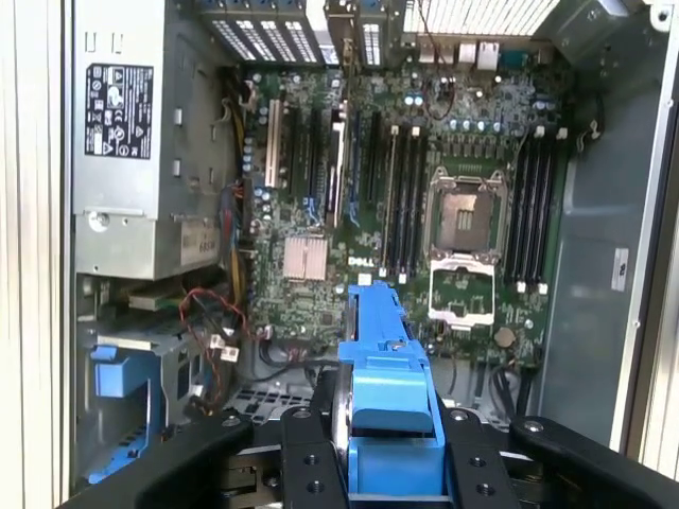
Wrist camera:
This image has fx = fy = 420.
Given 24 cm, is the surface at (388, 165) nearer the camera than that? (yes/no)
No.

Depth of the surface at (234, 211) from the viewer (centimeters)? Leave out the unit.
38

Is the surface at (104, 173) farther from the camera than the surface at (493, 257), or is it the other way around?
surface at (493, 257)

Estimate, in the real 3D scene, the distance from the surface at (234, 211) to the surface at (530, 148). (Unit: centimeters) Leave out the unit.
29

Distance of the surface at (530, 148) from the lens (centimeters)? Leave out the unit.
41

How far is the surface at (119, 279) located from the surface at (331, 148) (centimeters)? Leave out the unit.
21

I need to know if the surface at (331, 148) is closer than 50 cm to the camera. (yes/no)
Yes.

